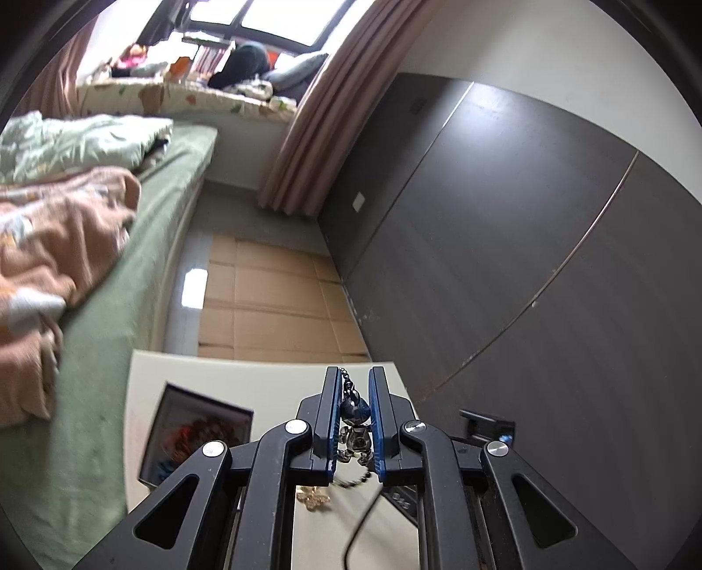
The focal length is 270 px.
(1) Which of these is closer to the viewer: the spot at (x=139, y=263) or the spot at (x=248, y=98)?
Solution: The spot at (x=139, y=263)
(2) Tell me whether the spot at (x=424, y=284) is closer to the camera than the spot at (x=421, y=439).
Solution: No
(3) Figure out whether the spot at (x=396, y=216) or the spot at (x=307, y=167) is nearer the camera.
Solution: The spot at (x=396, y=216)
(4) Estimate the distance between the camera and the spot at (x=296, y=134). Report lengths in cm.
Solution: 123.9cm
